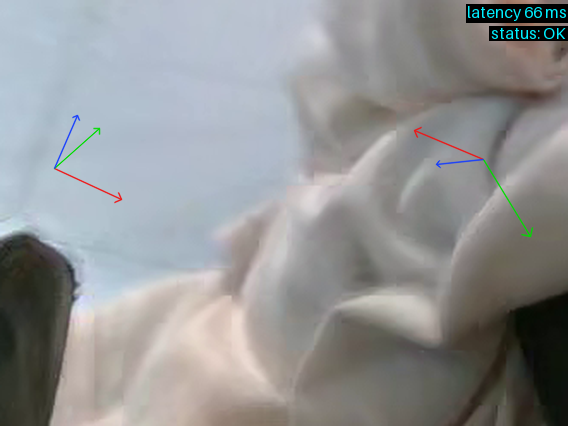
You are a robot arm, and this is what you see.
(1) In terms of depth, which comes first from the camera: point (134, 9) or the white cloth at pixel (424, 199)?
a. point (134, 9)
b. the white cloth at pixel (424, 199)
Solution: b
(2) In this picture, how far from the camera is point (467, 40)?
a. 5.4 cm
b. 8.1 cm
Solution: b
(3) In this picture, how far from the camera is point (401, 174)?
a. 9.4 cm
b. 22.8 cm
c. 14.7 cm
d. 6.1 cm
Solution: a
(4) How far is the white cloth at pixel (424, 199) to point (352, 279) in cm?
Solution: 1.8 cm.
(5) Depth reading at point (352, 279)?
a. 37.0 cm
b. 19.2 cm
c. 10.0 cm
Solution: c
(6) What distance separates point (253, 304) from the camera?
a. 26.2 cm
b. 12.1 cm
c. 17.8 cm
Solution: b
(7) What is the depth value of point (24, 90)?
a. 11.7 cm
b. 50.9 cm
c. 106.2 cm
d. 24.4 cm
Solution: d
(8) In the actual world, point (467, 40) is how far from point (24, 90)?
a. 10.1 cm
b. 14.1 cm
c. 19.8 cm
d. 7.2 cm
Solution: c
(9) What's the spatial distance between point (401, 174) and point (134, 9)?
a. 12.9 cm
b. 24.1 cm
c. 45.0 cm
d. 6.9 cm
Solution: b
